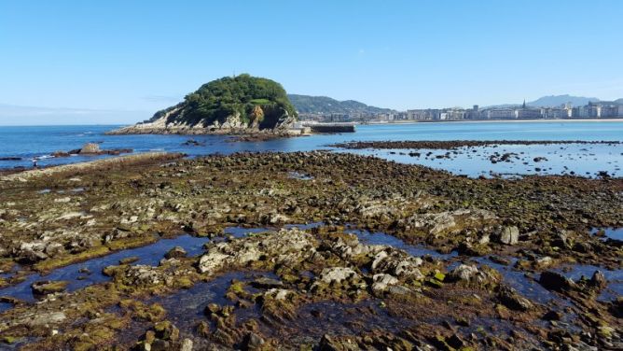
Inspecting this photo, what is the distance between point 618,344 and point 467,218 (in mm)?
13802

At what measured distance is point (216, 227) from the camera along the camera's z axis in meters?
24.5

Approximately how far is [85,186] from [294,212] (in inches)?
980

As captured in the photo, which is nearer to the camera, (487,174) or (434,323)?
(434,323)

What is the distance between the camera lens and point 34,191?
37250 mm

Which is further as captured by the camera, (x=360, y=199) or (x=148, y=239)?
(x=360, y=199)

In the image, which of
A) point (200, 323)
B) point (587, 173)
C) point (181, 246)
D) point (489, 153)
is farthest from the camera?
point (489, 153)

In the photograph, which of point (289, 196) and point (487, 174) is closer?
point (289, 196)

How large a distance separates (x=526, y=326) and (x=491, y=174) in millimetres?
37611

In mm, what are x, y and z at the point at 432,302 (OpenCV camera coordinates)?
(4591, 4839, 14711)

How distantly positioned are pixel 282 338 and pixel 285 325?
800 mm

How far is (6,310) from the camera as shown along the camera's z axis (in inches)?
555

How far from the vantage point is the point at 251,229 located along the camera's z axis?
24453 mm

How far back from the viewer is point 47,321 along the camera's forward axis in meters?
13.1

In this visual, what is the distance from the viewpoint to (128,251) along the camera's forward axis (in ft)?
67.4

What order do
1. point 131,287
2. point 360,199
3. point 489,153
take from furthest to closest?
1. point 489,153
2. point 360,199
3. point 131,287

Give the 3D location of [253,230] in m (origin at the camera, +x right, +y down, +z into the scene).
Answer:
(-3.65, 3.42, 24.27)

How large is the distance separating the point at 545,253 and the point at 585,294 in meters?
4.59

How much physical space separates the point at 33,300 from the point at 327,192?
24.4 metres

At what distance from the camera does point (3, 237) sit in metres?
22.1

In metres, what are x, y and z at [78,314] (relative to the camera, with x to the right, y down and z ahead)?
(-8.25, 4.91, 13.72)

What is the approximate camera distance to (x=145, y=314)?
1377cm

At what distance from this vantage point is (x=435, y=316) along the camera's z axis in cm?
1373
